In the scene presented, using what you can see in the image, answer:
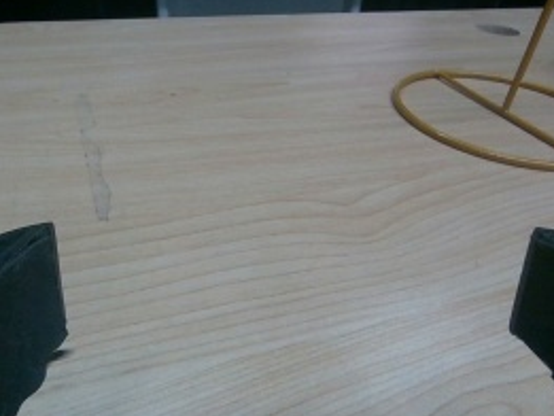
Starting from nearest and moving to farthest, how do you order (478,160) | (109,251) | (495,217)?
(109,251) < (495,217) < (478,160)

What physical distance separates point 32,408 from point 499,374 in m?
0.156

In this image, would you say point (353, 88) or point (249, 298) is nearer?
point (249, 298)

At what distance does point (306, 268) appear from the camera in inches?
7.76

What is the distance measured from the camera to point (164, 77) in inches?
13.98

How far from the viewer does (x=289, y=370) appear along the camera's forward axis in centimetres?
15.5

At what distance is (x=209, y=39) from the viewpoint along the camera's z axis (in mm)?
443

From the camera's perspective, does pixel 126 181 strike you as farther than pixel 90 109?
No

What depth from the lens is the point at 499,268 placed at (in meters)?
0.211

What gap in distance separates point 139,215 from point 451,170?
181 millimetres

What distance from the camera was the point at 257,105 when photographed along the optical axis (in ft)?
1.080

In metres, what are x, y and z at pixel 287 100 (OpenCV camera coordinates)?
(0.007, -0.078, 0.341)

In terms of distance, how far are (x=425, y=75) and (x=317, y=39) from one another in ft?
0.408

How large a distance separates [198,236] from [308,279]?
54 mm

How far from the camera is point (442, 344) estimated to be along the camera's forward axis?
172 millimetres

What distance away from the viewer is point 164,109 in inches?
12.25

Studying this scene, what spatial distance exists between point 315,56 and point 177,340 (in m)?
0.331

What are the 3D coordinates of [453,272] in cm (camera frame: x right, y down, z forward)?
(7.6, 2.8, 20.6)

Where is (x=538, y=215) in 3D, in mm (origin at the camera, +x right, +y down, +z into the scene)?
(135, 4, 249)

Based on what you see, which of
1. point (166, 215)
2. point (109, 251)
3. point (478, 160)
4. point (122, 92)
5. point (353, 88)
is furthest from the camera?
point (353, 88)

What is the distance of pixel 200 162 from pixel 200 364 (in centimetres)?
13.4

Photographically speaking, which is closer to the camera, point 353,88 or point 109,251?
point 109,251

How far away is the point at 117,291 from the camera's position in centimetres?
17.5
